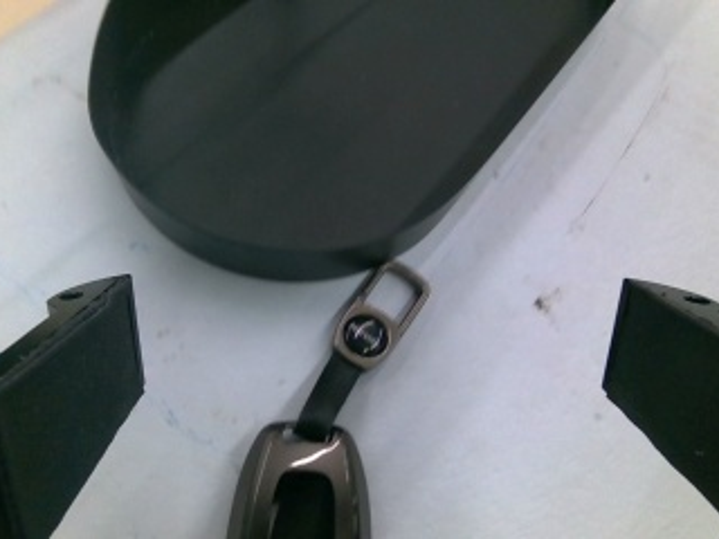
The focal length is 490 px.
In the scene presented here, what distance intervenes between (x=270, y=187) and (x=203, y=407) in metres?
0.086

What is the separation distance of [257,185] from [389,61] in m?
0.089

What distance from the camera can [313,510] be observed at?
13.8 centimetres

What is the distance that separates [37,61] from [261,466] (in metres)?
0.190

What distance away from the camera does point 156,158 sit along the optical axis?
18.5cm

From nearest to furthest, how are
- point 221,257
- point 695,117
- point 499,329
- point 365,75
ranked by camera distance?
point 221,257, point 499,329, point 365,75, point 695,117

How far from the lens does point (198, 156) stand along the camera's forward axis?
189mm

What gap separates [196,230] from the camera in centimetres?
15.1

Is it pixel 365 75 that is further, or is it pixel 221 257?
pixel 365 75

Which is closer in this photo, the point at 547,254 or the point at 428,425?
the point at 428,425

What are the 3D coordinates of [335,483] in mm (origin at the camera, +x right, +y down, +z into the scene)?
(-7, 62, 140)

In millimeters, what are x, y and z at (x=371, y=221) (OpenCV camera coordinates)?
(4, -19, 192)

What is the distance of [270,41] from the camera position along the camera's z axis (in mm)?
216

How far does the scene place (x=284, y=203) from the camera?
188 millimetres

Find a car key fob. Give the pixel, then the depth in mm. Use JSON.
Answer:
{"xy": [302, 490], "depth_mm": 139}

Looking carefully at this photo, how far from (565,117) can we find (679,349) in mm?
174

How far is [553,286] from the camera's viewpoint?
197 mm

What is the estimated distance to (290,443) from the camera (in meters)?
0.144
